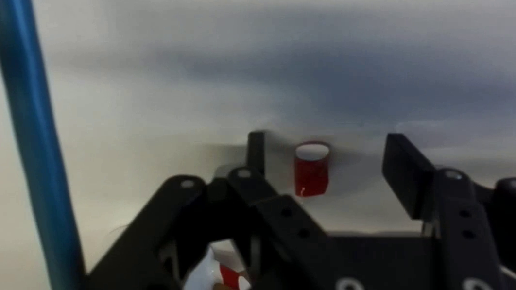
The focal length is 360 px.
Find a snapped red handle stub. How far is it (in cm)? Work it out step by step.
Location: (311, 152)
Edges: (312, 141), (312, 195)
Span in pixels = 195 − 141 = 54 px
Real span ≈ 2.8 cm
Distance from the camera = focal length × real span / span in pixels = 360 × 2.8 / 54 = 18.7 cm
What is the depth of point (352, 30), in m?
0.137
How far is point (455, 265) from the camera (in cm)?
7.4
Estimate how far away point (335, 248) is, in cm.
7.9
